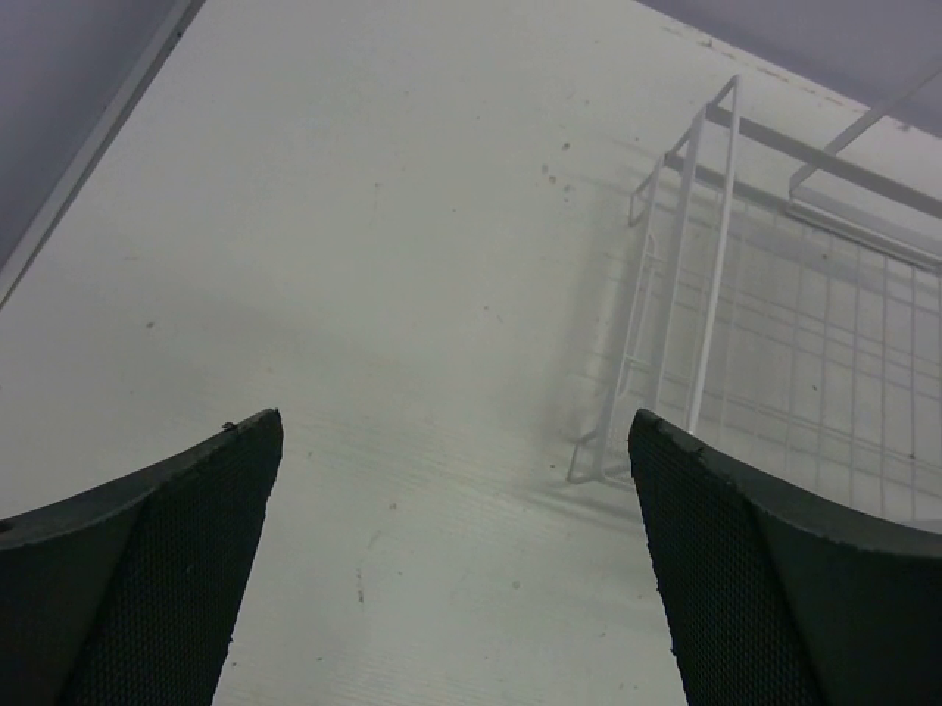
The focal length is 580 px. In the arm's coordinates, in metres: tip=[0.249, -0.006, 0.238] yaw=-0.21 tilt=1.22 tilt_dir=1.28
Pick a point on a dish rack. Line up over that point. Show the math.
Dish rack: at (776, 319)
Going straight down, the gripper lands at: (382, 528)
Gap right in the picture ≈ 0.316 m
Gap up in the picture ≈ 0.171 m
Picture right, in the arm's axes = (cos(yaw), sin(yaw)) = (cos(-0.21), sin(-0.21)) = (0.978, -0.208)
Picture up, in the arm's axes = (-sin(yaw), cos(yaw)) = (0.208, 0.978)
Move = gap right × picture right + gap up × picture up = 0.316 × (0.978, -0.208) + 0.171 × (0.208, 0.978) = (0.345, 0.102) m
Goal = tip + move = (0.249, -0.006) + (0.345, 0.102) = (0.594, 0.096) m
Length of the move = √(0.345² + 0.102²) = 0.360 m
Already lined up (within 0.02 m)? 0.360 ≥ 0.02, so no
